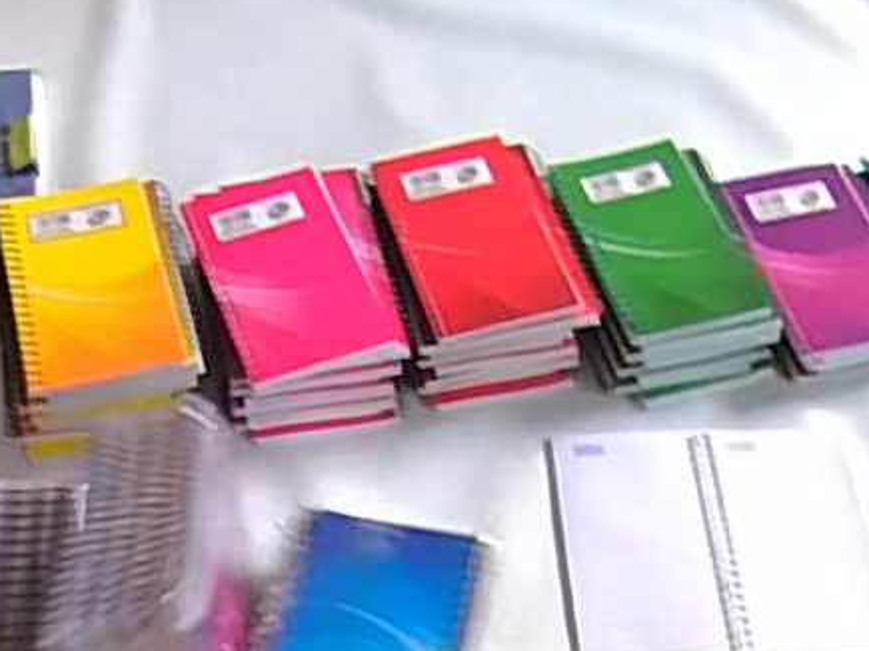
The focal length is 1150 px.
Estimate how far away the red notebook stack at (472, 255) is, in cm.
65.6
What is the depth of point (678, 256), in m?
0.643
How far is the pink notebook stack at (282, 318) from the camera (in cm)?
64.2
